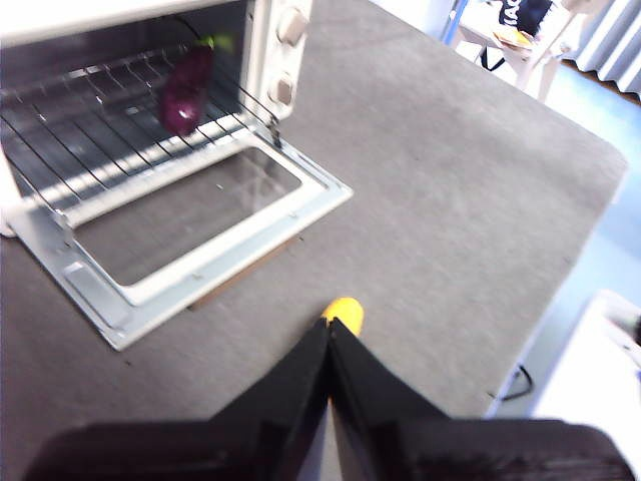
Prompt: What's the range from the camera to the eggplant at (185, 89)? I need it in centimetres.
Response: Looks like 45.7 centimetres.

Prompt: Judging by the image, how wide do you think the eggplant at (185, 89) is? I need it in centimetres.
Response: 4.3 centimetres

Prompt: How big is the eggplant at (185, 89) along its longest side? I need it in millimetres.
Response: Looks like 94 millimetres.

